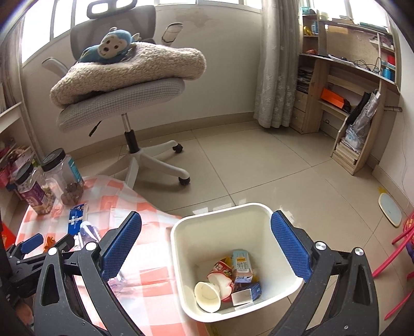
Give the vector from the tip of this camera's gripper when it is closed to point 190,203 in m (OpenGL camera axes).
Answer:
(-0.075, -0.115, -0.575)

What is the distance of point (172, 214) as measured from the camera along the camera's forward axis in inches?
25.76

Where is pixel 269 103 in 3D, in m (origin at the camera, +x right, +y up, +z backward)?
(0.468, 0.495, -1.070)

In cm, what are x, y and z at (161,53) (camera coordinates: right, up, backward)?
(-13.9, 35.5, -38.2)

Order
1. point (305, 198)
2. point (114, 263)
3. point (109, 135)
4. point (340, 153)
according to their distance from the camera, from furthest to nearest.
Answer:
point (109, 135) → point (340, 153) → point (305, 198) → point (114, 263)

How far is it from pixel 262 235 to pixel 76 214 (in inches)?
19.12

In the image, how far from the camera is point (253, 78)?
3.872 ft

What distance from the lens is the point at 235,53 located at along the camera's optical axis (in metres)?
1.016

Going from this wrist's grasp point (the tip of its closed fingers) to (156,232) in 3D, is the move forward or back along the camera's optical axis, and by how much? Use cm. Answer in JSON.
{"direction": "forward", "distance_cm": 17.6}

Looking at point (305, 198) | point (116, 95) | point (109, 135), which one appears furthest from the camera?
point (109, 135)

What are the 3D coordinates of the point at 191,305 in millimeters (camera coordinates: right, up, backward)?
(-29, -254, -214)

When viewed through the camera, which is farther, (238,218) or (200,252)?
(200,252)

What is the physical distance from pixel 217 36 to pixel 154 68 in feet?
2.961

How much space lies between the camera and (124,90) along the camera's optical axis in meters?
0.381

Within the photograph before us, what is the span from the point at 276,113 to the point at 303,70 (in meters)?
0.509

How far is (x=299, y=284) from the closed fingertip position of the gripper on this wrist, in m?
0.240

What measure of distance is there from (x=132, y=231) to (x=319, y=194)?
880 millimetres

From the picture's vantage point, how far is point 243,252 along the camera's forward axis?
0.434 meters

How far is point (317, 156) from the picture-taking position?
37.38 inches

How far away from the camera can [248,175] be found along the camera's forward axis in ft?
2.724

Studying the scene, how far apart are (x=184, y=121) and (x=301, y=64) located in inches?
45.83

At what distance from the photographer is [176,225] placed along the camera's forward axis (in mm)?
317

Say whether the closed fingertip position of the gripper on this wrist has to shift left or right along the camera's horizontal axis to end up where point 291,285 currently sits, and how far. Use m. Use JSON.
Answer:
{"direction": "right", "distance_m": 0.158}

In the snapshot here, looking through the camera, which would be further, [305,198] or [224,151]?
[224,151]

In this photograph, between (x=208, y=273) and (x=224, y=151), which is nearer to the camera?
(x=208, y=273)

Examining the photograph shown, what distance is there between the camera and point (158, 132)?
1.228 meters

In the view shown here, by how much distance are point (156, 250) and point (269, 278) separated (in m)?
0.306
